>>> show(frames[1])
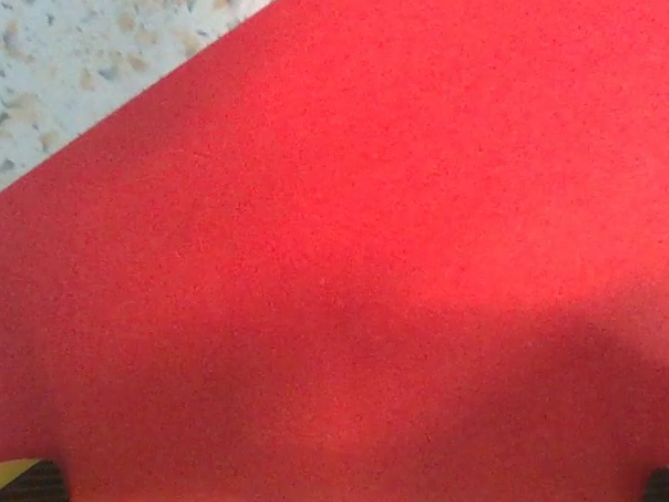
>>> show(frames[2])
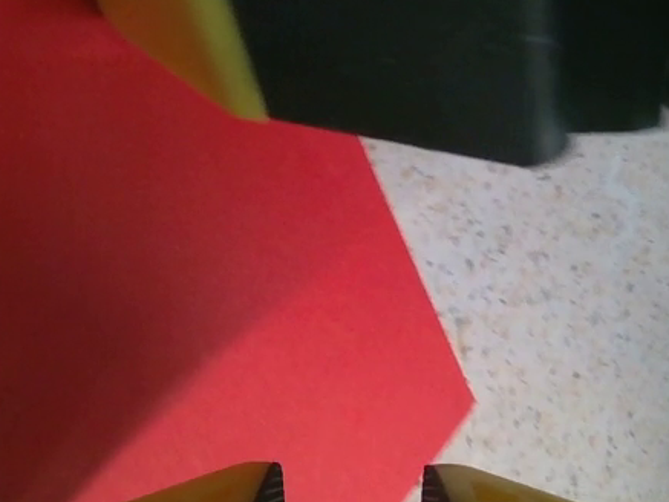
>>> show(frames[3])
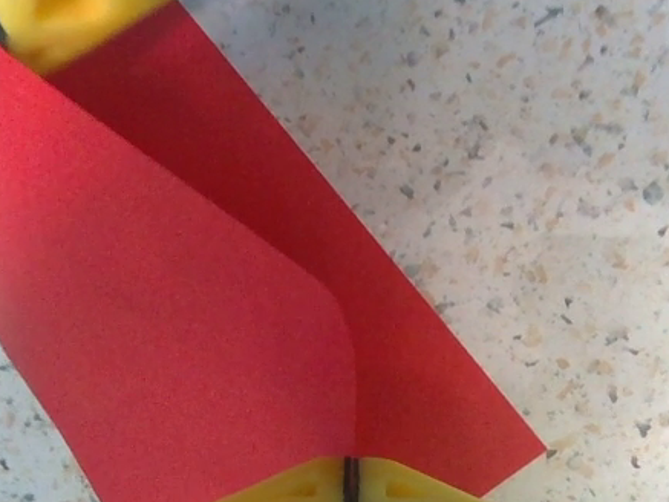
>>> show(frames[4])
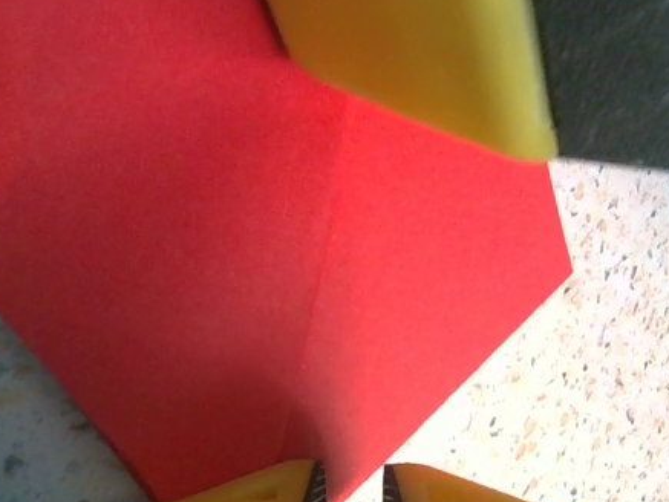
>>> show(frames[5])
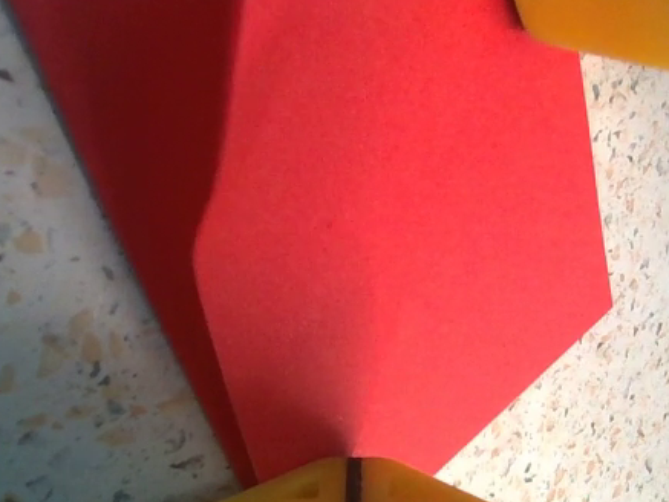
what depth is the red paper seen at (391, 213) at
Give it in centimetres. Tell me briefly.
The camera is 9.0 cm from the red paper seen at (391, 213).
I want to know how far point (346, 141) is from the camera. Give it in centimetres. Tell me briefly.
The camera is 8.4 cm from point (346, 141).
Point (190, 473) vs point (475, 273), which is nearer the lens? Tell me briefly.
point (190, 473)
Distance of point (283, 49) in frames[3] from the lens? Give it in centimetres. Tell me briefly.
Depth: 13.3 cm.
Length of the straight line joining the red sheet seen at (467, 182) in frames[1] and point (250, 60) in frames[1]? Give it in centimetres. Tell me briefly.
My estimate is 3.6 cm.
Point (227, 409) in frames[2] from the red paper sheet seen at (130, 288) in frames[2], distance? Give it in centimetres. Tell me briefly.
3.2 cm or so.
